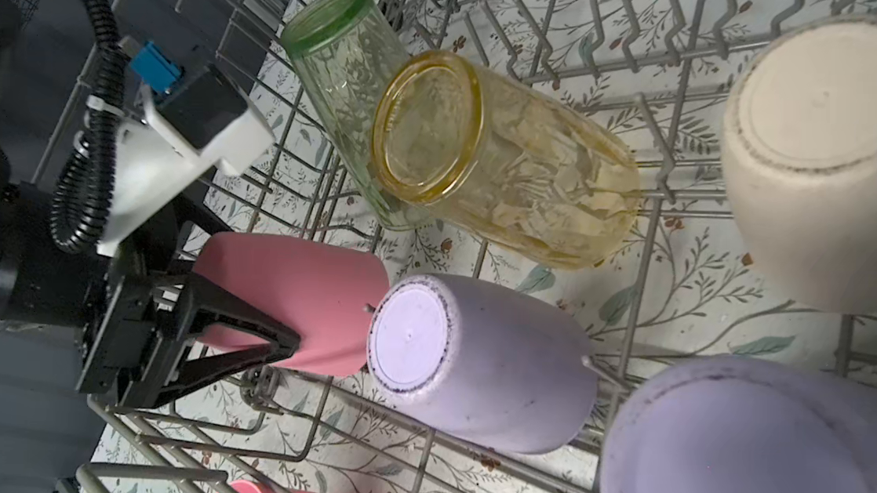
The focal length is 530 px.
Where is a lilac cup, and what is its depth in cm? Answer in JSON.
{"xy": [478, 354], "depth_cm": 21.0}
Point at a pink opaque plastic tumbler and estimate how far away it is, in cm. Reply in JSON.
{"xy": [321, 285], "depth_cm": 30.8}
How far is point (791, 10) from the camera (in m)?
0.318
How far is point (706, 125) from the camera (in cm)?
33.0
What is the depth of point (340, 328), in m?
0.315
